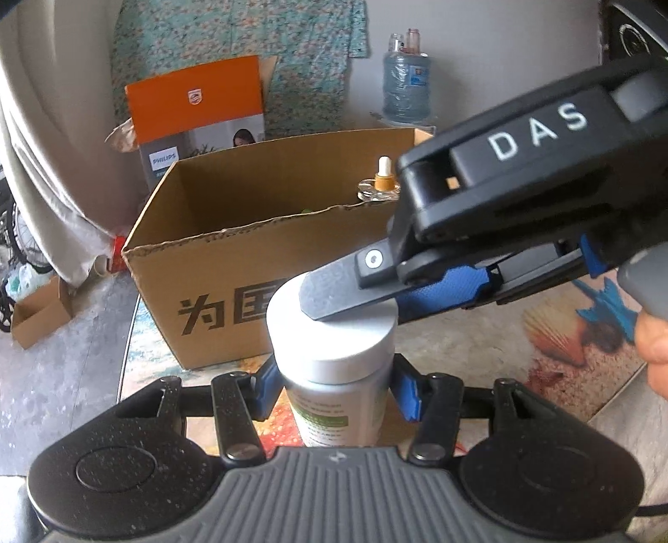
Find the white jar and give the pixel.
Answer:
(334, 357)

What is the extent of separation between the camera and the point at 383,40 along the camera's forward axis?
1.43m

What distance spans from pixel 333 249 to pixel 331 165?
230 millimetres

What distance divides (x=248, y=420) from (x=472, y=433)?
0.557 ft

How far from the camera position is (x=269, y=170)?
374 millimetres

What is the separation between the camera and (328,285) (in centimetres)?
10.4

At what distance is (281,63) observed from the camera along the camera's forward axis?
1.40m

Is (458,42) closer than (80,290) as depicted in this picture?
No

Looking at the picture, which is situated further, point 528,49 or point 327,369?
point 528,49

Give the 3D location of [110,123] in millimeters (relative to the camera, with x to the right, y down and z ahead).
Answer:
(-1140, -775, 1182)

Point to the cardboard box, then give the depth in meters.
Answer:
[216, 302], 0.197 meters

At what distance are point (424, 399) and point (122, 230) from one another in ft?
4.70

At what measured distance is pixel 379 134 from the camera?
38.5 centimetres

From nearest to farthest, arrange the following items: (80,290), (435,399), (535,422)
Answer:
1. (535,422)
2. (435,399)
3. (80,290)

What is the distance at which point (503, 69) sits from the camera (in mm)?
1612

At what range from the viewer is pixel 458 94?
1.70 meters

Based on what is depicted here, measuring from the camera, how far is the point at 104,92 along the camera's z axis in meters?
1.09

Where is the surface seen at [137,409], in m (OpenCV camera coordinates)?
(-0.058, 0.040, 0.073)

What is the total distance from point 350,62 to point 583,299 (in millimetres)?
1711
